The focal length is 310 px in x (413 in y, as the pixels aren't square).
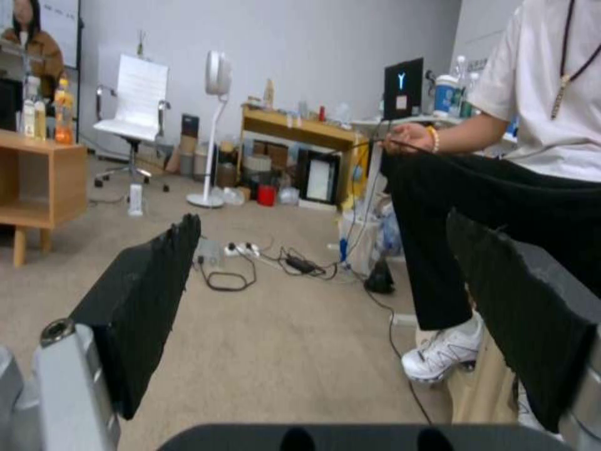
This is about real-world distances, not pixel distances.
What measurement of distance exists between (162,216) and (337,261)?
1.26m

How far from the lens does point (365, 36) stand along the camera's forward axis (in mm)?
4518

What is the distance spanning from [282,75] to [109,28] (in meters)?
2.15

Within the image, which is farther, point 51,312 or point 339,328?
point 339,328

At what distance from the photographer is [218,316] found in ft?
3.92

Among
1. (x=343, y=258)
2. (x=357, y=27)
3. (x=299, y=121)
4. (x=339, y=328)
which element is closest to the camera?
(x=339, y=328)

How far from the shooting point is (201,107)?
4066mm

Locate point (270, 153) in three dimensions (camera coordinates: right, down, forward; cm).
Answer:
(-42.1, -68.7, 392.2)

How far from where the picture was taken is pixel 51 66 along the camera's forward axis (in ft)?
8.68

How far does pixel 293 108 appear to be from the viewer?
442.9cm

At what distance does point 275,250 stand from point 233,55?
9.328 ft

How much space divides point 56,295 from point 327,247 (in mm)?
1613

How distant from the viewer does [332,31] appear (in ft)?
14.33

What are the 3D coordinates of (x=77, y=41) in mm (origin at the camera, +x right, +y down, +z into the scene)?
(-2590, -1584, 3468)

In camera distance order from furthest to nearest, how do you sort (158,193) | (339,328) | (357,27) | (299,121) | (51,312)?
(357,27)
(299,121)
(158,193)
(339,328)
(51,312)

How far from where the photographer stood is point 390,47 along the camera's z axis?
4.67 meters

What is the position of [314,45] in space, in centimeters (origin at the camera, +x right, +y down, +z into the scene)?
(16.6, -192.0, 433.6)

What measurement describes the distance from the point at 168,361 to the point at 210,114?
3.60m

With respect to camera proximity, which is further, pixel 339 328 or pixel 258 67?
pixel 258 67

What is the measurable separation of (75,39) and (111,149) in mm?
961

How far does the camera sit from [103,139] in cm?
378.1

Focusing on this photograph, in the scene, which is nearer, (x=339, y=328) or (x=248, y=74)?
(x=339, y=328)

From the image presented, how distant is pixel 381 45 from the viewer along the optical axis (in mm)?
4621
